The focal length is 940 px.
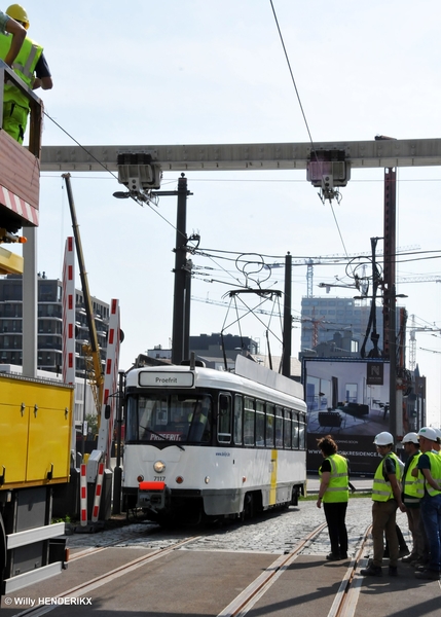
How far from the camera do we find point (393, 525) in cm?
1119

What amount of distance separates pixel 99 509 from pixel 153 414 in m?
1.93

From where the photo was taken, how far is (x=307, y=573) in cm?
1099

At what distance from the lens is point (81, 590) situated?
941 centimetres

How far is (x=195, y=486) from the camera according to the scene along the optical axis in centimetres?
1585

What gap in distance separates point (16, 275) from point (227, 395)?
9.33 metres

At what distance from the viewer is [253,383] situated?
18.7 metres

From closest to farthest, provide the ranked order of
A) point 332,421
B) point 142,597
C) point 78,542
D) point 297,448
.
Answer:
point 142,597 → point 78,542 → point 297,448 → point 332,421

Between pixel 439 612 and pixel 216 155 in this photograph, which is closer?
pixel 439 612

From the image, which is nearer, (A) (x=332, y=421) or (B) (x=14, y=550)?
(B) (x=14, y=550)

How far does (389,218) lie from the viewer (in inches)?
2559

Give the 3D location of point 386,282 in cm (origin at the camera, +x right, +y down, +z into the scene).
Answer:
(1134, -180, 6425)

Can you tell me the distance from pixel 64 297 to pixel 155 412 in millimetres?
2681

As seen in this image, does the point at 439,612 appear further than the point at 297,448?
No

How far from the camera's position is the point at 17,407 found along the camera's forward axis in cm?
745

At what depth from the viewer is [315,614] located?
847 centimetres

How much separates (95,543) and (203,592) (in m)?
4.73

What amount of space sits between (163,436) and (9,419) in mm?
9142

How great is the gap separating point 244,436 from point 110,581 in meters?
7.85

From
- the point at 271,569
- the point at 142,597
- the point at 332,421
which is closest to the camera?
the point at 142,597

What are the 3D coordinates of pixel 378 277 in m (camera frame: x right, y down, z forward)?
(8.04, -1.59, 47.62)

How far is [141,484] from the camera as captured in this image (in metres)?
15.8

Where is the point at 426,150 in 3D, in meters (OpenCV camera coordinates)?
(3.08, -2.36, 14.04)
